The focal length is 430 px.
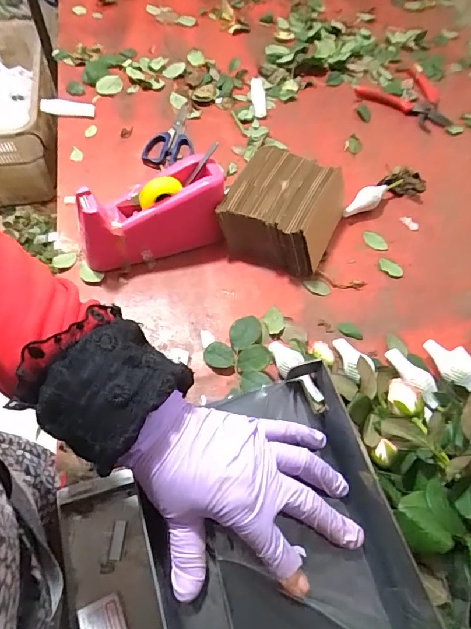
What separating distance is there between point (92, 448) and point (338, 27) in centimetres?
98.3

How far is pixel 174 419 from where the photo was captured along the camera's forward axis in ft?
0.96

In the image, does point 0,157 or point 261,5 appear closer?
point 261,5

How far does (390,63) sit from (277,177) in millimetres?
470

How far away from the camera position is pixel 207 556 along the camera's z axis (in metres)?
0.29

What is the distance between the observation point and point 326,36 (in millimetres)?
887

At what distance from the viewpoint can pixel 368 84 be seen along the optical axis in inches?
32.87

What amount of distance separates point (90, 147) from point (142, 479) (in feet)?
2.04

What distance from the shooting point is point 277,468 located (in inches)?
12.04

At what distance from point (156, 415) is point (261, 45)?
859 millimetres

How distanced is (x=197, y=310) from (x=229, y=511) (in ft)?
1.09

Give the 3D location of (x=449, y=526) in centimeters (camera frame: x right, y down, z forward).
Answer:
(18.0, 17.8, 36.4)

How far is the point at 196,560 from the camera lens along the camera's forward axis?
0.28 meters

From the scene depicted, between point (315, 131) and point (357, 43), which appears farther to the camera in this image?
point (357, 43)

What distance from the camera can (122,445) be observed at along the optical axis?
0.27 meters

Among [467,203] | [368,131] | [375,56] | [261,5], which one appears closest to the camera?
[467,203]

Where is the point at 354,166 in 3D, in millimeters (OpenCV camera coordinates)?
(204, -253, 739)

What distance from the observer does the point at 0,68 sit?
174.9 centimetres

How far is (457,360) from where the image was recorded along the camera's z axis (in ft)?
1.66

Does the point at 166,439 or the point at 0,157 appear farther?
the point at 0,157

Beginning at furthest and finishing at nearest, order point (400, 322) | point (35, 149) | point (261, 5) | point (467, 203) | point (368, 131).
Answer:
point (35, 149)
point (261, 5)
point (368, 131)
point (467, 203)
point (400, 322)

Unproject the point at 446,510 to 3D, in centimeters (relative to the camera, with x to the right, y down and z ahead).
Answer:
(18.2, 16.9, 37.4)

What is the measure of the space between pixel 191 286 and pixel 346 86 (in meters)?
0.54
